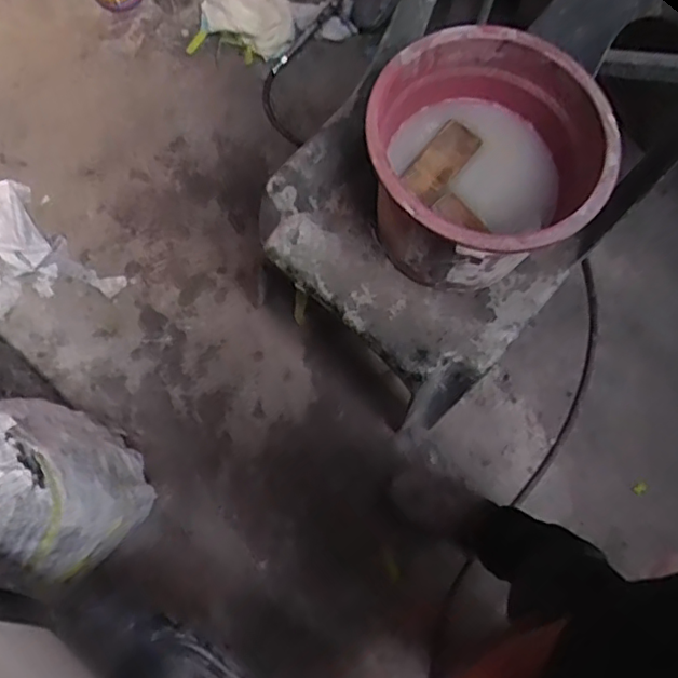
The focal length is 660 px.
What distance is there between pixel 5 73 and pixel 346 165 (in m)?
0.944

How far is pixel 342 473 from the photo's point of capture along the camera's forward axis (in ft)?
4.208

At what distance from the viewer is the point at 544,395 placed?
51.33 inches

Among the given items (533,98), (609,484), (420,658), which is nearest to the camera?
(533,98)

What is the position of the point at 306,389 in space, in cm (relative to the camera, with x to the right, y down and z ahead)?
(-6.6, 10.0, 132.6)

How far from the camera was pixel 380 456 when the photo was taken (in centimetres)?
126.8

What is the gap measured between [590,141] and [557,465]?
30.03 inches

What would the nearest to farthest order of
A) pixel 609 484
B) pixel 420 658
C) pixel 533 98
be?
1. pixel 533 98
2. pixel 420 658
3. pixel 609 484

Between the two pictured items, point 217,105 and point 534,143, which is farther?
point 217,105

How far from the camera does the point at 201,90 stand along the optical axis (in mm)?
1446

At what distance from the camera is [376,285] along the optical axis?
3.021 feet

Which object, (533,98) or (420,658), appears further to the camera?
(420,658)

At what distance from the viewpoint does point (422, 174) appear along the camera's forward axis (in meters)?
0.835

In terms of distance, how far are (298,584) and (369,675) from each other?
0.207m

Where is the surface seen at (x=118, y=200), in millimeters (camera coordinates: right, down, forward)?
(-463, -291, 1391)

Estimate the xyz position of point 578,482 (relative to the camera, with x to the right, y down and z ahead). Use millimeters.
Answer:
(492, 295, 1365)

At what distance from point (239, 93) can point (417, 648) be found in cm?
118.5

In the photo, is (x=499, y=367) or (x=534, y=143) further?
(x=499, y=367)

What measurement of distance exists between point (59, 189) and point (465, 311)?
0.935 m

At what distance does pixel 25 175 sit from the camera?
1.387 meters

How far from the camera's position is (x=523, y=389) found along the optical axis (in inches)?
51.32

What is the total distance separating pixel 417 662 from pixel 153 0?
1475 mm

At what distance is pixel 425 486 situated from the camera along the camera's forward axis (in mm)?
1239
